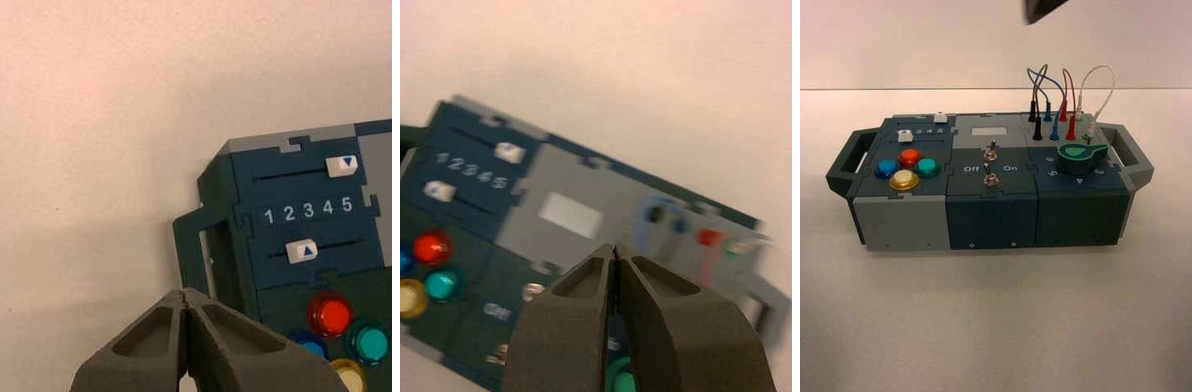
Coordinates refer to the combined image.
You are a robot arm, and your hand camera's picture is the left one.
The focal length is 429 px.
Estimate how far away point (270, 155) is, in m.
0.307
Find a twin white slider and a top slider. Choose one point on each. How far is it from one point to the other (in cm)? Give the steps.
Twin white slider: at (302, 251), depth ≈ 28.7 cm
Top slider: at (343, 165), depth ≈ 29.7 cm
Offset across the image ≈ 6.8 cm
Depth offset = 29.7 - 28.7 = 1.0 cm
Straight-line distance = sqrt(offset across the image^2 + depth offset^2) = sqrt(6.8^2 + 1.0^2) = 6.9 cm
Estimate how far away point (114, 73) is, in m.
0.392
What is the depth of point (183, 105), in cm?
39.6
